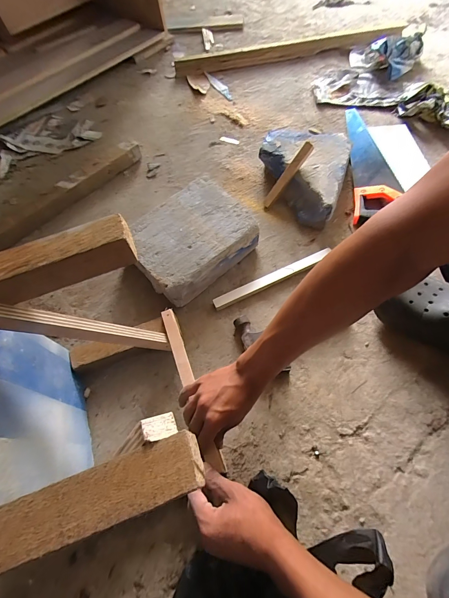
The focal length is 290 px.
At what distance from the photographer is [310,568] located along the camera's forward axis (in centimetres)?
27.6

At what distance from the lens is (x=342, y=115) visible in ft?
2.808

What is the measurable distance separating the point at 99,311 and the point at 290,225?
467mm

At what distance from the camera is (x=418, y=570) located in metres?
0.387

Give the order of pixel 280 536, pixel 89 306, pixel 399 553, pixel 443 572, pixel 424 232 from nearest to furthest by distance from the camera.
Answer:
pixel 424 232, pixel 280 536, pixel 443 572, pixel 399 553, pixel 89 306

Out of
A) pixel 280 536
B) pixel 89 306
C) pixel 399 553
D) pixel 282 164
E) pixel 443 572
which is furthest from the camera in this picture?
pixel 282 164

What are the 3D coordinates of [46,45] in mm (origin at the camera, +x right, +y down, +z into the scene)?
(-624, -890, 1015)

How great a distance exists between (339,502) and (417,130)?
92.1 cm

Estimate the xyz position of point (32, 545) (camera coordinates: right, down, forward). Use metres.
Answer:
(-0.125, 0.161, 0.192)

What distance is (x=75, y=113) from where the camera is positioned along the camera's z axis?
92.3 cm

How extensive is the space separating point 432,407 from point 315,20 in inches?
58.16

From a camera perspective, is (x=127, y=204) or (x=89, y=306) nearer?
(x=89, y=306)

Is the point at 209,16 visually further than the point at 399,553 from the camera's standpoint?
Yes

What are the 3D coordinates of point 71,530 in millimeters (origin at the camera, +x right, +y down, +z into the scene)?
(-101, 153, 195)

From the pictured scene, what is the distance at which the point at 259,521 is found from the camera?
12.58 inches

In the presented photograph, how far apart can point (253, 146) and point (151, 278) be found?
51.4 cm

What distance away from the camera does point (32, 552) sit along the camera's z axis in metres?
0.191

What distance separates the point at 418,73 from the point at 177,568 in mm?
1399

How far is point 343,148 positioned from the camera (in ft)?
2.213

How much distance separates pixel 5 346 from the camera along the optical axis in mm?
364

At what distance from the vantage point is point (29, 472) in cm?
34.0

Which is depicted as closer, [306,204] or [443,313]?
[443,313]

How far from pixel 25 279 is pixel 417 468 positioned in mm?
584
